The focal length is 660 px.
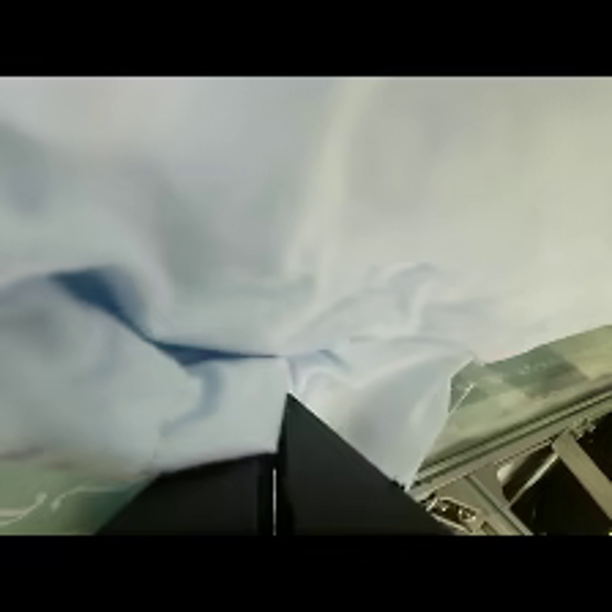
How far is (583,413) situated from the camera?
1.786ft
